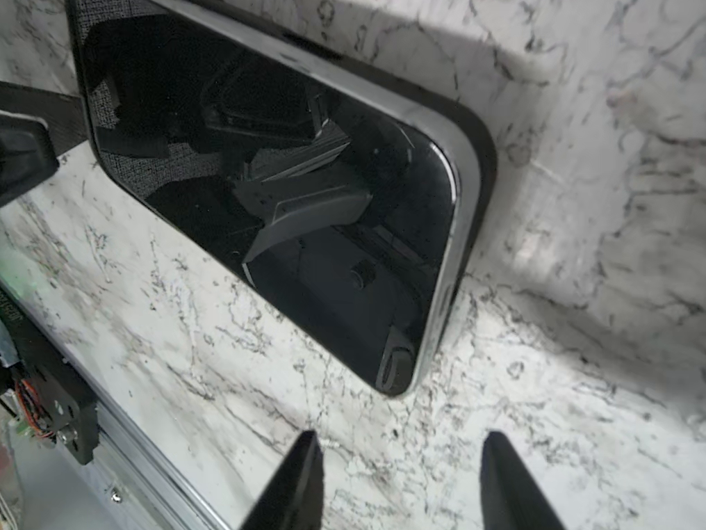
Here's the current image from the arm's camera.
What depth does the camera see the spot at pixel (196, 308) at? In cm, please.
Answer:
20.3
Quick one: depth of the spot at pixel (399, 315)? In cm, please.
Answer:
10.9
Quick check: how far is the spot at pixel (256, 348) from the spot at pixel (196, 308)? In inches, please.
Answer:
1.3
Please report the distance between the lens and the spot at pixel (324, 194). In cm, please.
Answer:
11.0
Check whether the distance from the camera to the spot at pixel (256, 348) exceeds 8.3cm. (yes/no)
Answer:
Yes.
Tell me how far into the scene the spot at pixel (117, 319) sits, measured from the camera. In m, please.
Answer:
0.255
